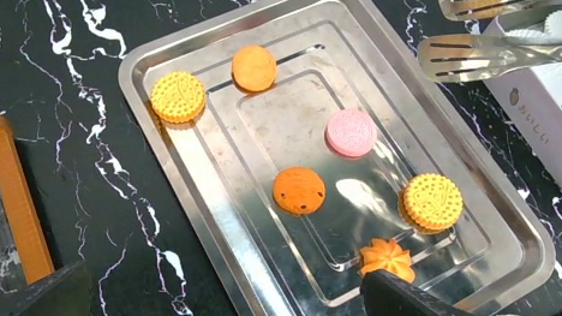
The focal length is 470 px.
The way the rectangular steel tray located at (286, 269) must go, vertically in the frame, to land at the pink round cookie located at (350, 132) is up.
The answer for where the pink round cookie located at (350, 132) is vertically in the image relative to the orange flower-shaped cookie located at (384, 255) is up.
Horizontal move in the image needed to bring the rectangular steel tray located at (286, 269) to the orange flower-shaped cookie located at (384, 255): right.
